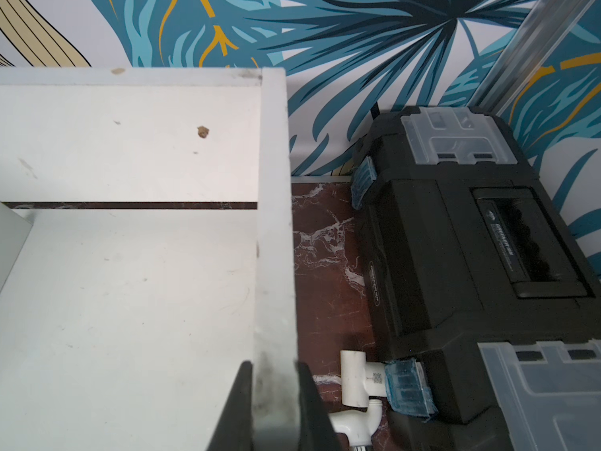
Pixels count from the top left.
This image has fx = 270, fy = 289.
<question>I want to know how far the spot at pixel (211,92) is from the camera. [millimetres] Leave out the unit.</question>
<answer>112</answer>
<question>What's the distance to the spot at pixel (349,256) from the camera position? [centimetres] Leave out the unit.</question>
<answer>48.3</answer>
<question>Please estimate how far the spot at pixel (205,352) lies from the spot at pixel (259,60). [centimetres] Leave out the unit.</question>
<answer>36.1</answer>
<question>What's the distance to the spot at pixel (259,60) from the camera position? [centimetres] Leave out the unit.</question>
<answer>37.3</answer>
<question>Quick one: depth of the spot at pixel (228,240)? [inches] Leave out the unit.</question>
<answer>7.5</answer>
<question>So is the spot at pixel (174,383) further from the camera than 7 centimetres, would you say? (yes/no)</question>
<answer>yes</answer>
